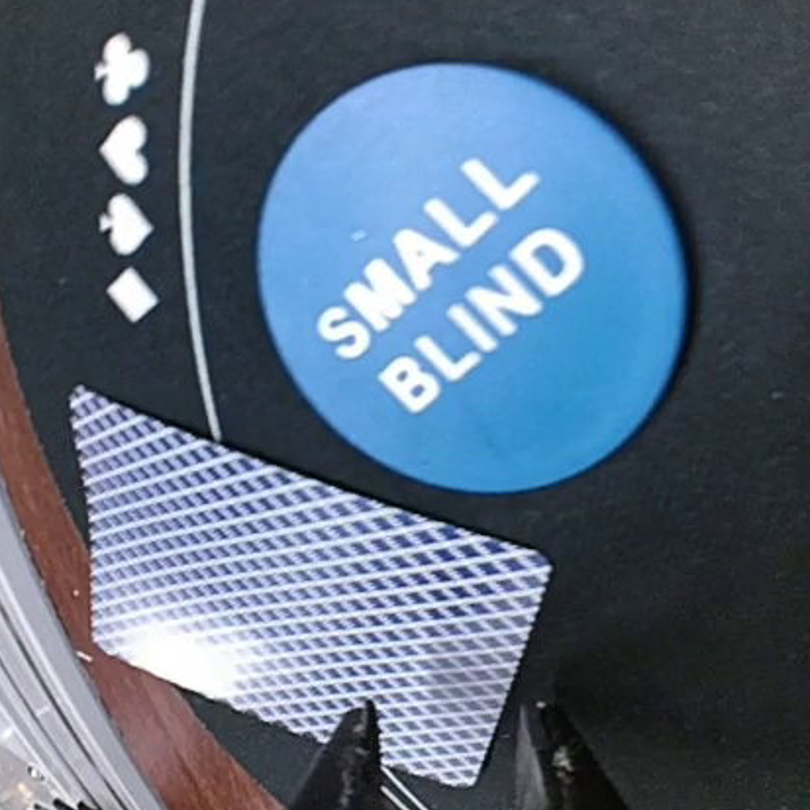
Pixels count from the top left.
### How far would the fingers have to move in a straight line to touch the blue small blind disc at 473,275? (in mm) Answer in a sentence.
From the end effector fingertips to the blue small blind disc at 473,275 it is 70 mm.

